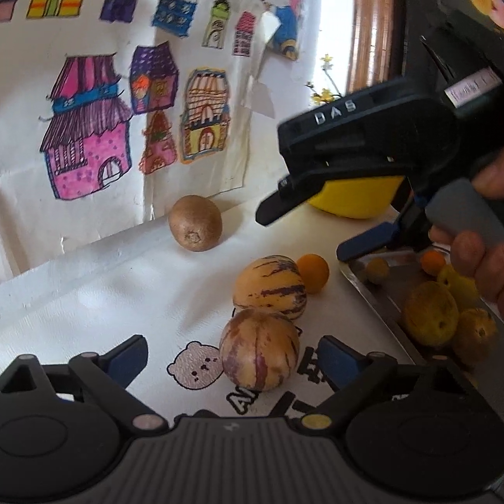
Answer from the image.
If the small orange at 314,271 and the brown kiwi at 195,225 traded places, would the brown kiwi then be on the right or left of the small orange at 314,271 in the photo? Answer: right
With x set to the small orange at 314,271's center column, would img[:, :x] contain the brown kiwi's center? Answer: yes
